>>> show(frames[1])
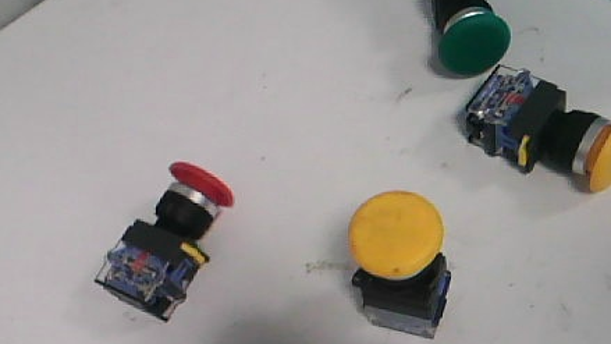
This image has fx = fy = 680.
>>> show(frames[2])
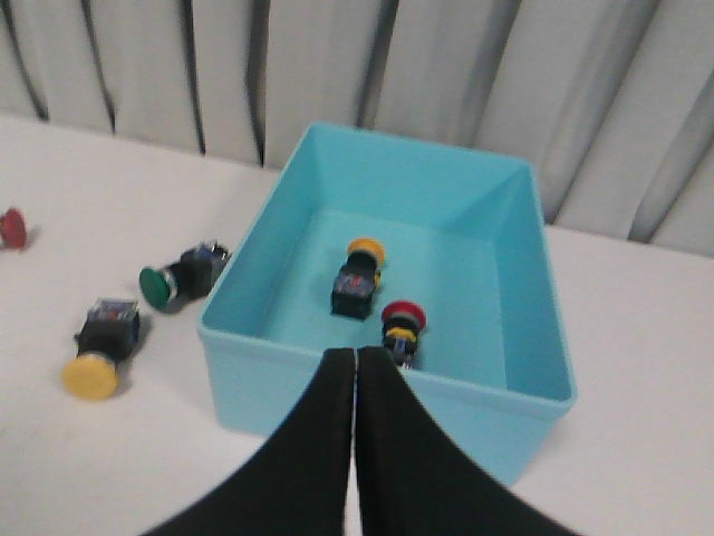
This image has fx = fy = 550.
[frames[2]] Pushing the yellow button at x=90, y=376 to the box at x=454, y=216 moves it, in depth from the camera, farther
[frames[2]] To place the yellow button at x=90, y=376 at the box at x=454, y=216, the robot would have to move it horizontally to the right in the image.
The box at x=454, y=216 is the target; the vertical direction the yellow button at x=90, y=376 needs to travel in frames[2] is up.
